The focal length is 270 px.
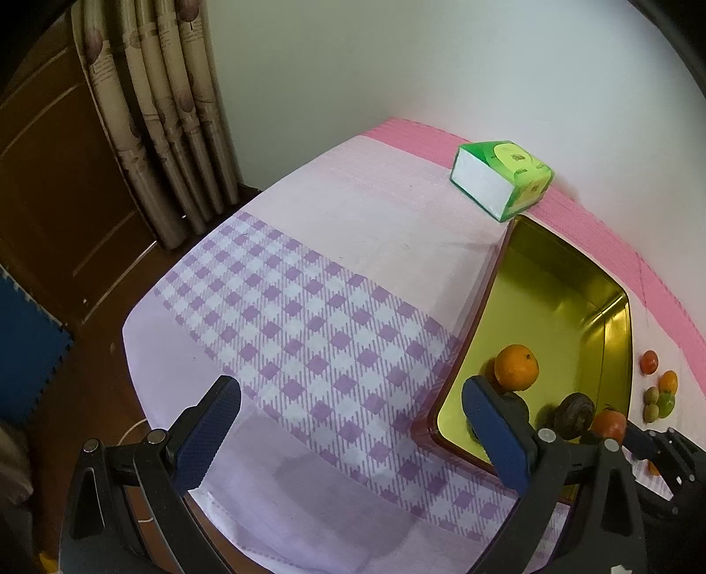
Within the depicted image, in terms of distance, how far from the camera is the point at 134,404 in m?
0.666

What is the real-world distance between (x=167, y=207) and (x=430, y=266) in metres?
0.975

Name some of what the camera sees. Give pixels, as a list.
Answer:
- tomato [609,424]

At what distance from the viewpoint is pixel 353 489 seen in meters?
0.153

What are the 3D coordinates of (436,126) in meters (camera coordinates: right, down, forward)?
(0.169, -0.344, 0.441)

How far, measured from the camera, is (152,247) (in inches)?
38.67

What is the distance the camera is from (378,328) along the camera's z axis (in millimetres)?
217

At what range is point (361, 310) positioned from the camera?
22.6cm

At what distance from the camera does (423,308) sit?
0.227m

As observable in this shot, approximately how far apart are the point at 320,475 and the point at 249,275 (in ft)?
0.603

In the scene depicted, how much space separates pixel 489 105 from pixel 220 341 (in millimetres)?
536

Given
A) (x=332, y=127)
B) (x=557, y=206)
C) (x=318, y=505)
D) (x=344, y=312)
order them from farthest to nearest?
(x=332, y=127), (x=557, y=206), (x=344, y=312), (x=318, y=505)

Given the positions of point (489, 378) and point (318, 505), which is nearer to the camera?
point (318, 505)

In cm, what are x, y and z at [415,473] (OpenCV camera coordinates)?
(4.5, 12.2, 15.9)

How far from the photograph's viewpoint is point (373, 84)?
438 millimetres

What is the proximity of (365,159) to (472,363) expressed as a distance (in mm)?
309

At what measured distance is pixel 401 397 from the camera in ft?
0.616

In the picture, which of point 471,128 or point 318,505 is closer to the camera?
point 318,505
